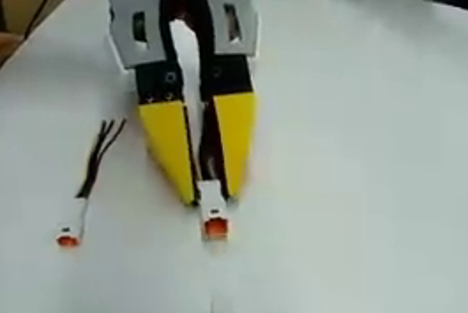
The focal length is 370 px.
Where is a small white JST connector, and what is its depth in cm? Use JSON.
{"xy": [212, 207], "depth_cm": 16.3}
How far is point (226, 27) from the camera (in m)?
0.184
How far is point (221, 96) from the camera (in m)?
0.172
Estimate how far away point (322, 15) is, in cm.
43.3
